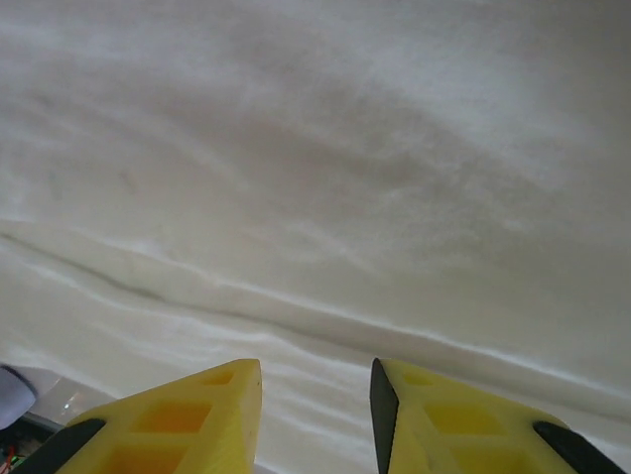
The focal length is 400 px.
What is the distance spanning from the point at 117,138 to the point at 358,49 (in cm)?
8.4

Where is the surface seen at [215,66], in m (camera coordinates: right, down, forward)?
(-0.025, -0.043, 0.100)

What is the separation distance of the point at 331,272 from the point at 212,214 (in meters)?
0.04

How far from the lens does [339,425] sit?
0.541 feet

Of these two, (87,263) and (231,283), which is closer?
(231,283)

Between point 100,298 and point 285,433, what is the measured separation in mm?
108

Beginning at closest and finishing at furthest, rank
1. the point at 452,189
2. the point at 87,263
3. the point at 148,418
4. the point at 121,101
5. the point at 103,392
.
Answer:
the point at 148,418
the point at 452,189
the point at 121,101
the point at 87,263
the point at 103,392

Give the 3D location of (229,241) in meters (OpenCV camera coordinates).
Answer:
(-0.029, 0.002, 0.131)

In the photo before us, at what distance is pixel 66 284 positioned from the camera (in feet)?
0.62

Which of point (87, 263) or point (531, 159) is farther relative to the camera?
point (87, 263)

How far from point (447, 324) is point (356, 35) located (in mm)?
81

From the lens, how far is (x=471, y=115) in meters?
0.08

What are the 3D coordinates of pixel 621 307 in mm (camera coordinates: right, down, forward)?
(73, 17, 94)

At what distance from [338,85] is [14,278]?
0.689ft

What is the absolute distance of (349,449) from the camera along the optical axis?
172 mm

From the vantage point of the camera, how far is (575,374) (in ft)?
0.36

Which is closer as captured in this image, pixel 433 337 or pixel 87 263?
pixel 433 337

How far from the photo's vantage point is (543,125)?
0.08m

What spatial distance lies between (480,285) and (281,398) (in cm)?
10.5

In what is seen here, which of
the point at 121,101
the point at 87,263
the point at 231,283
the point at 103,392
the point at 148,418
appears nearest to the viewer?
the point at 148,418

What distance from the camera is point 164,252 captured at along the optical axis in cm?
14.7

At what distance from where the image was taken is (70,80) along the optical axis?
12.0 cm

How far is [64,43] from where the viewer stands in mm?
113
